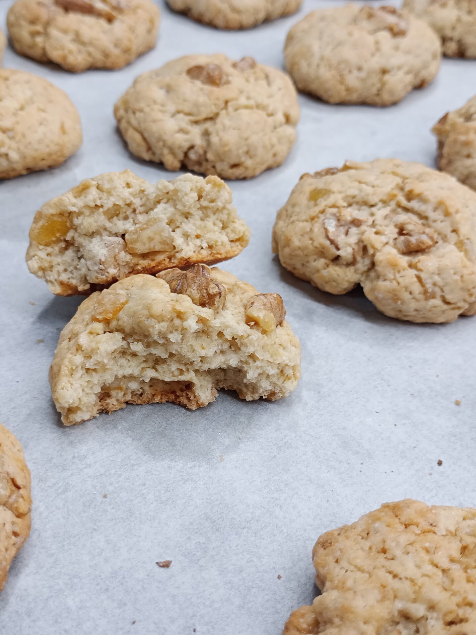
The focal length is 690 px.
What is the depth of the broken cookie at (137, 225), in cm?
18.7
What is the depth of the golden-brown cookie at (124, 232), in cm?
18.7
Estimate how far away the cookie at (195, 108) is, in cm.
25.1
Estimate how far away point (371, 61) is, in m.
0.281
